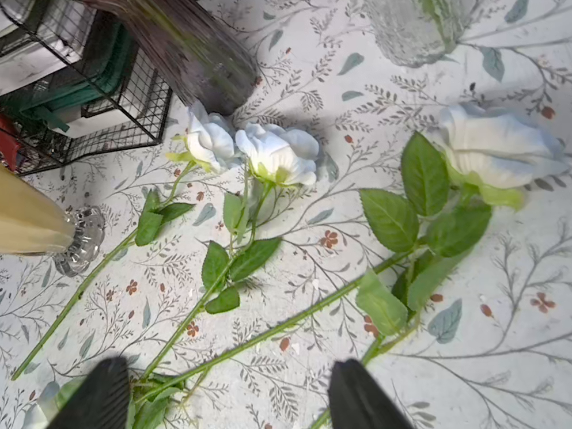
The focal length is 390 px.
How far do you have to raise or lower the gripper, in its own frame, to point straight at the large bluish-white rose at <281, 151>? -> It's 69 mm down in the gripper's frame.
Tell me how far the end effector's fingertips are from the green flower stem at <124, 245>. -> It's 416 mm.
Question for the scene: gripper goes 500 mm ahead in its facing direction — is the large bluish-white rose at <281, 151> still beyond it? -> No.
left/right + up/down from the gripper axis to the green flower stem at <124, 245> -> The gripper should go 138 mm to the left and 220 mm down.
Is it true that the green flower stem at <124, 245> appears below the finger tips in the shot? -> No.
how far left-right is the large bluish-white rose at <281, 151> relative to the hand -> 43 mm to the right, approximately.
